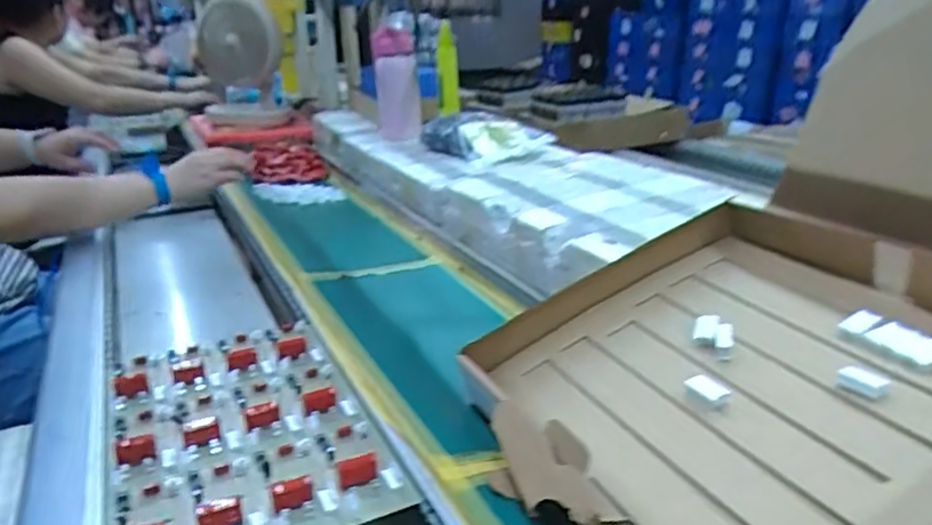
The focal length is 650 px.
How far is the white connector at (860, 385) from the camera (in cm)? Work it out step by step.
Edges: (837, 372), (887, 392)
Physical size ~ 3.4 cm
Apparent size = sqrt((887 - 837)**2 + (392 - 372)**2) = 54 px
Depth = focal length * physical size / apparent size = 650 * 3.4 / 54 = 40.9 cm
